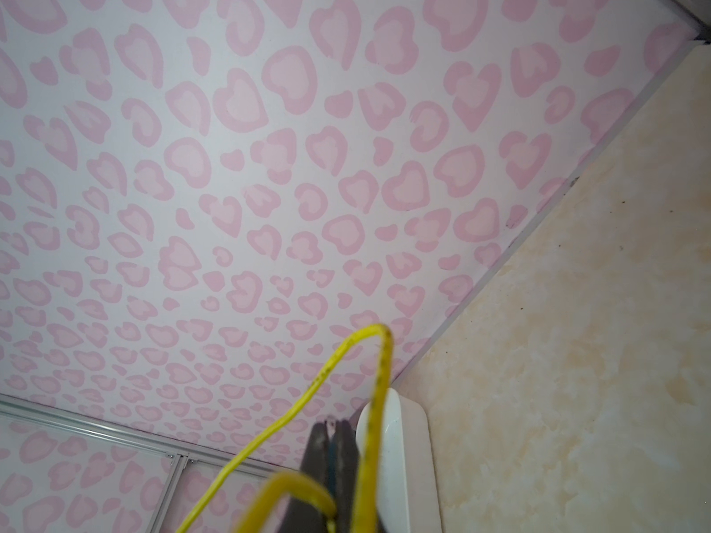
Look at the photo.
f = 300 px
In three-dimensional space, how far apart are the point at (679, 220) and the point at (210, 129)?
54.5 cm.
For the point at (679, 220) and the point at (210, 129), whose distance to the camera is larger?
The point at (210, 129).
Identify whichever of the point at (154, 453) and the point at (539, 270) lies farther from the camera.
The point at (154, 453).
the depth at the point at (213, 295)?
57.4 cm.
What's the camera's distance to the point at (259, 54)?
36.9 cm.
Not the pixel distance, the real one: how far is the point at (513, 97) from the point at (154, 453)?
112.8 cm.
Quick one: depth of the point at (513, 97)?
40.7 cm.
